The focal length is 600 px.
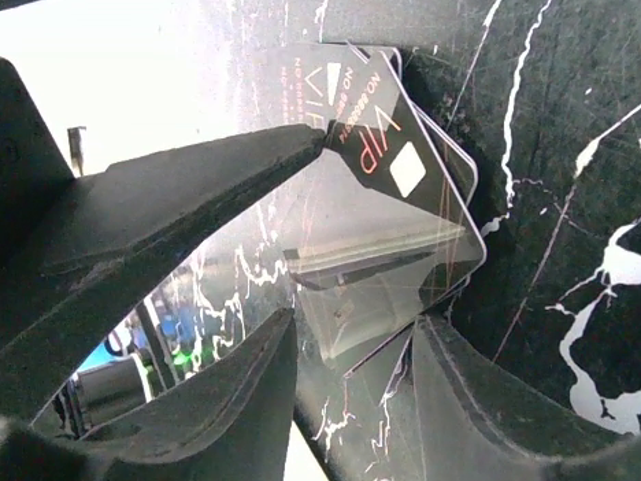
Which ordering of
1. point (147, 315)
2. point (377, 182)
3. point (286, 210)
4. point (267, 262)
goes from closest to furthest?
1. point (377, 182)
2. point (286, 210)
3. point (267, 262)
4. point (147, 315)

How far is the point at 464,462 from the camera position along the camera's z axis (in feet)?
0.248

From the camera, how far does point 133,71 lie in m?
0.379

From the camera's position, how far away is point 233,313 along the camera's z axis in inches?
11.77

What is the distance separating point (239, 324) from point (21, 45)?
1.488 ft

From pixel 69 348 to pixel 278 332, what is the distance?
0.050m

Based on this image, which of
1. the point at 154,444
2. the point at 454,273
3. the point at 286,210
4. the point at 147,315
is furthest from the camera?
the point at 147,315

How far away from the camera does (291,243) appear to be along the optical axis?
0.689 feet

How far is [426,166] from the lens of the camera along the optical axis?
0.448 ft

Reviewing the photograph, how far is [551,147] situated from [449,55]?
1.27 inches

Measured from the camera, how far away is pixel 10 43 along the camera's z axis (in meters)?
0.588

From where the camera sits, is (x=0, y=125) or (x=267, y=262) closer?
(x=0, y=125)

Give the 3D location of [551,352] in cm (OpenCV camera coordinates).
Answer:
(4.6, 2.2, 11.5)

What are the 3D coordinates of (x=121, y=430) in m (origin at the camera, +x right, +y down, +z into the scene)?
(-0.024, 0.023, 0.073)

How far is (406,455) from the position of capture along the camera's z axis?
175 mm

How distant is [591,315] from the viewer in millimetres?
104

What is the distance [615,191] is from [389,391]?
3.98 inches

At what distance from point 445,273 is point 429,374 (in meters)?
0.032

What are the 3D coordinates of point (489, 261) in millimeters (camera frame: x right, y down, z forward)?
(36, 4, 125)

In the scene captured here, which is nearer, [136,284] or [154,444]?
[154,444]

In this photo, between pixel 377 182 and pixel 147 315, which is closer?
pixel 377 182

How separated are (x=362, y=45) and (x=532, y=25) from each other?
0.183 ft

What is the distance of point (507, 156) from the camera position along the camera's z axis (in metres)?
0.115
